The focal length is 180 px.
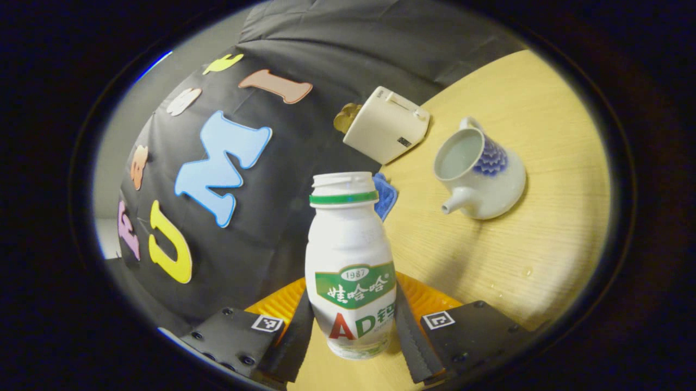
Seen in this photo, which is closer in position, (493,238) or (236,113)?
(493,238)

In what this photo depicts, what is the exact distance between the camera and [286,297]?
0.089 m

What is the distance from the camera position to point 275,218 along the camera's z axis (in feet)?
1.657

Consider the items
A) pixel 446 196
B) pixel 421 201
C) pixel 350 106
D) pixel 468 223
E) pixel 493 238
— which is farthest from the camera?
pixel 350 106

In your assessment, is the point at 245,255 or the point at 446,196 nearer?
the point at 446,196

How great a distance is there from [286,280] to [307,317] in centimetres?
54.8

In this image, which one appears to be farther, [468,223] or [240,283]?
[240,283]

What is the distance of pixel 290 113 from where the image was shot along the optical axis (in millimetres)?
500

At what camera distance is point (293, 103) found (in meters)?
0.500

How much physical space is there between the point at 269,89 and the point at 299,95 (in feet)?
0.417

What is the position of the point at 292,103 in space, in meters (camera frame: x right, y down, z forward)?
(-0.197, -0.383, 0.499)

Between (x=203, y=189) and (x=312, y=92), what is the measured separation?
1.808ft

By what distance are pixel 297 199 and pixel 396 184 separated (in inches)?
11.83

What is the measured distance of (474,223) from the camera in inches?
5.96

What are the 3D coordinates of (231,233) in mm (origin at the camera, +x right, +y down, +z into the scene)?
(-383, 125, 468)

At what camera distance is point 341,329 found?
7.4 cm

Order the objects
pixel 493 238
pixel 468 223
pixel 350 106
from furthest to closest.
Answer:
pixel 350 106 → pixel 468 223 → pixel 493 238

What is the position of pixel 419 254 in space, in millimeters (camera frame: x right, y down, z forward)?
(97, 85, 214)

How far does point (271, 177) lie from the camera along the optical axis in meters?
0.497

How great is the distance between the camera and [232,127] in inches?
17.63

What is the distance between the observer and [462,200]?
11.4 centimetres

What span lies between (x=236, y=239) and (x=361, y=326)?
551 mm
